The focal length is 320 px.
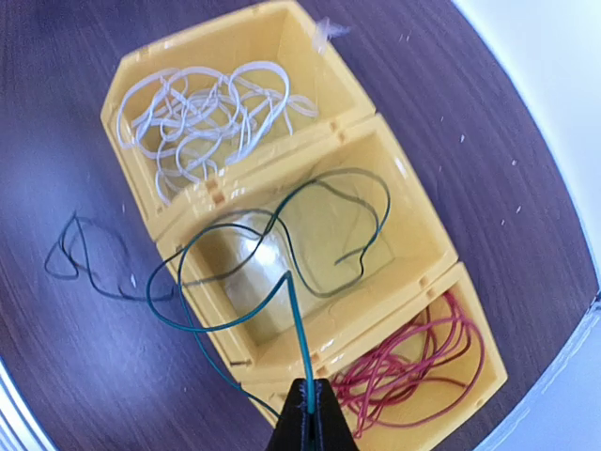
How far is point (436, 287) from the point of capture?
200 millimetres

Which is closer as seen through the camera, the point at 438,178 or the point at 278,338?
the point at 278,338

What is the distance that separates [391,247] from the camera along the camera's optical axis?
277mm

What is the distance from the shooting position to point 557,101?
0.329 metres

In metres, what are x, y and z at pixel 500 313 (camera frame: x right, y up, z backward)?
(0.220, -0.100, -0.302)

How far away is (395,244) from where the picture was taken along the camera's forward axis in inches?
10.45

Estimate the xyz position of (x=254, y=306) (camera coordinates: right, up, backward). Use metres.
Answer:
(-0.040, -0.067, -0.249)

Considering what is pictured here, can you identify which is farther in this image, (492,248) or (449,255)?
(492,248)

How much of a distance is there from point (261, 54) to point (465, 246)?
10.68 inches

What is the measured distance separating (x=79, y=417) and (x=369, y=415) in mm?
266

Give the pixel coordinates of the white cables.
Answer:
(202, 116)

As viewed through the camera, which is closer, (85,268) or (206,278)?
(206,278)

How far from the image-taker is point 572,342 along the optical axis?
0.335 metres

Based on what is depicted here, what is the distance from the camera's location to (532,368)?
30.5 centimetres

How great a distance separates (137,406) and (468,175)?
39.6cm

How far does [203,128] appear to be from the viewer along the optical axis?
0.256 metres

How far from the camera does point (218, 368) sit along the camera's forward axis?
9.37 inches

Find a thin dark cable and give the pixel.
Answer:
[299,329]

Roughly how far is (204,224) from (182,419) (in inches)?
7.00
